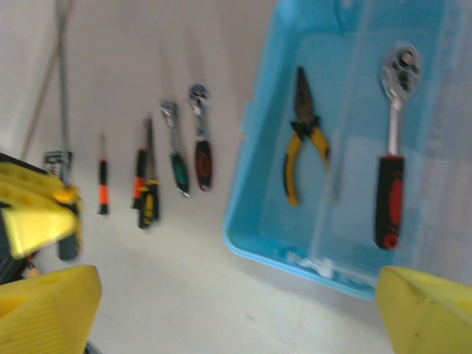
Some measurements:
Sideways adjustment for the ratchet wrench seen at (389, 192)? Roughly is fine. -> 11 cm to the right
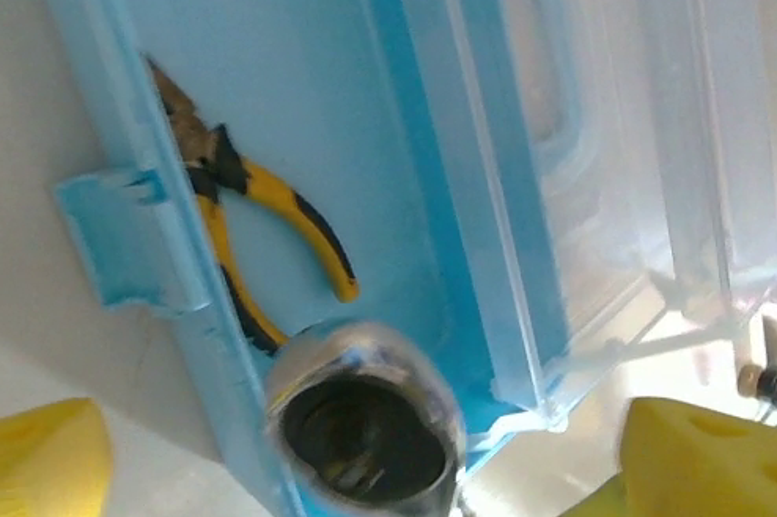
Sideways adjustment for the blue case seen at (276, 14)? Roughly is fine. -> 4 cm to the left
